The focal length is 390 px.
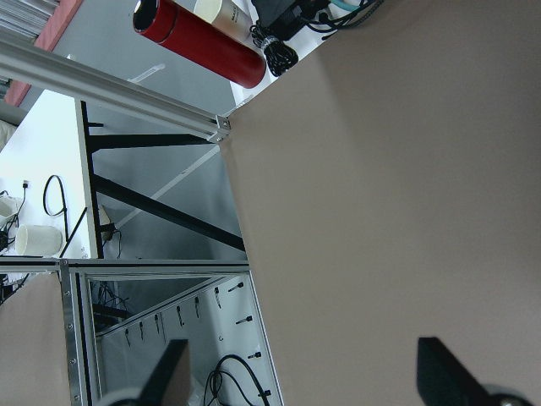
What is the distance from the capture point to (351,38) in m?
0.544

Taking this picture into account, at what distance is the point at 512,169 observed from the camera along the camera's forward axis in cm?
38.9

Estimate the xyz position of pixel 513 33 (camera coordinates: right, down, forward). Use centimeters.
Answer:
(25.6, -18.1, 41.2)

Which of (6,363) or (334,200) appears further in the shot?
(6,363)

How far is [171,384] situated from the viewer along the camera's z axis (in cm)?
11.6

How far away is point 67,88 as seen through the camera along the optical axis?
0.455 m

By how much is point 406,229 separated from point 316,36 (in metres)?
0.351

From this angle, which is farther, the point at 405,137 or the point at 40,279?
the point at 40,279

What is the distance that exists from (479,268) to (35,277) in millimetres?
1028

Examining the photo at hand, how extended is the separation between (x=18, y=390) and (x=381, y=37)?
1122 millimetres

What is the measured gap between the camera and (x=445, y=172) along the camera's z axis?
0.430 metres

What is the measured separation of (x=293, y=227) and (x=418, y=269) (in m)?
0.179

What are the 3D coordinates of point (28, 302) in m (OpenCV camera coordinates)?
(-0.627, 0.251, 1.014)

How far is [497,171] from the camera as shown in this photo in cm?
39.8

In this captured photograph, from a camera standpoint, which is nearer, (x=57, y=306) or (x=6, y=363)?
(x=57, y=306)

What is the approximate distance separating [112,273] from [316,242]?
72.5cm

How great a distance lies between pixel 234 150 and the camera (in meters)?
0.659

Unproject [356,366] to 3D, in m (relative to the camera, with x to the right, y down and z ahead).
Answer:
(0.099, 0.188, 0.457)

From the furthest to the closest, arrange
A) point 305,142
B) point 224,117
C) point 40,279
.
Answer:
1. point 40,279
2. point 224,117
3. point 305,142

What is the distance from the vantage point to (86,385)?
83.7 cm

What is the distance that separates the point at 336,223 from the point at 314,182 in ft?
0.227

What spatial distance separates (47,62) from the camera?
1.408 ft

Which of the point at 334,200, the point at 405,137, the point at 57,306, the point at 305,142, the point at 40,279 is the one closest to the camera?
the point at 405,137
